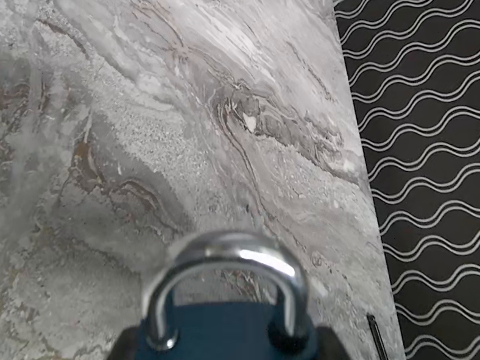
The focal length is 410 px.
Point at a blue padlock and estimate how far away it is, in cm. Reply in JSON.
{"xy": [228, 355], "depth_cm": 8.0}
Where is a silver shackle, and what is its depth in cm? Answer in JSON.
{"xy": [224, 248], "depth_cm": 7.1}
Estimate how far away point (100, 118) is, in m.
0.277
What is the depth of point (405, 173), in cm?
64.2
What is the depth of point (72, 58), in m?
0.273
